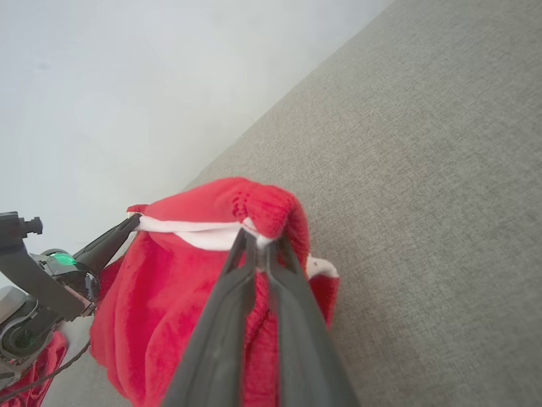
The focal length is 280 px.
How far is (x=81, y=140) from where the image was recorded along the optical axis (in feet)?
1.583

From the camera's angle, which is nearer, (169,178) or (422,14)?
(422,14)

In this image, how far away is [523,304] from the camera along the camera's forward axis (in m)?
0.088

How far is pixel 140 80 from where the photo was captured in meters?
0.423

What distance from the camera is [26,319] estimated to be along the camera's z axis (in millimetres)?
235

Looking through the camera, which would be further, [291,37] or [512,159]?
[291,37]

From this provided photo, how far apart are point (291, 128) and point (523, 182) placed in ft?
0.538

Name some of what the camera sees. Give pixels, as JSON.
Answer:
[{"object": "bunched garment", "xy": [181, 305]}]

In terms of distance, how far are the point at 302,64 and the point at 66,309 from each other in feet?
1.413

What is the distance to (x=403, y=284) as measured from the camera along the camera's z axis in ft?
0.379

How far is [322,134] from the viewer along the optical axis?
199mm

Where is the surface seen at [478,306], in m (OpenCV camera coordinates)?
(0.074, 0.036, 0.096)

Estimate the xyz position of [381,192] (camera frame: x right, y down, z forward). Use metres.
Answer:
(0.057, -0.006, 0.142)

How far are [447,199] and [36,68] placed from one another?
0.542 meters

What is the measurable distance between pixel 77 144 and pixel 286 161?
1.505 feet

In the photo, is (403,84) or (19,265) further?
(19,265)

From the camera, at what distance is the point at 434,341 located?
100 mm

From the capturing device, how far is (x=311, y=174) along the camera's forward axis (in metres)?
0.184
